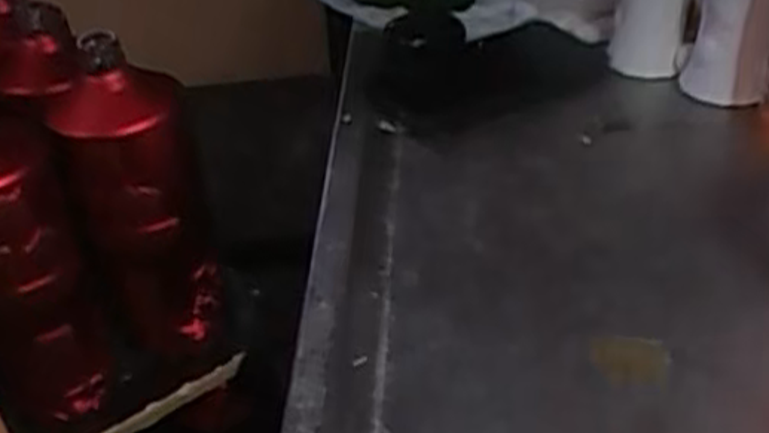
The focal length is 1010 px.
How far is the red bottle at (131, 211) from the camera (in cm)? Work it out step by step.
Edge pixels: (84, 33), (204, 344)
Real span ≈ 22.0 cm
Apparent span = √((204 - 84)² + (344 - 33)²) = 333 px
Distance = focal length × real span / apparent span = 1010 × 22.0 / 333 = 66.7 cm
